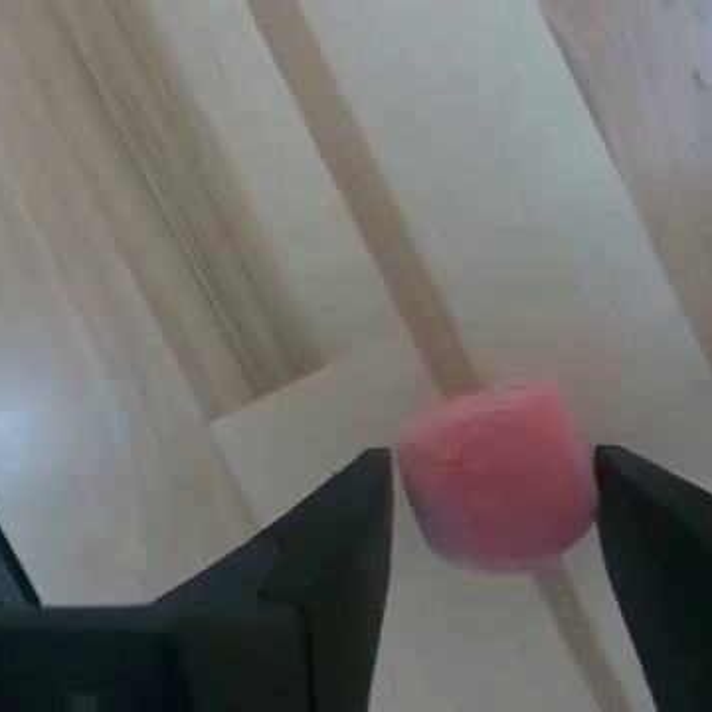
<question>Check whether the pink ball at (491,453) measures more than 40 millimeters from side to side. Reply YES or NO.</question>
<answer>NO</answer>
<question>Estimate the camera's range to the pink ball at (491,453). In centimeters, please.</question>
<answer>10 centimeters</answer>
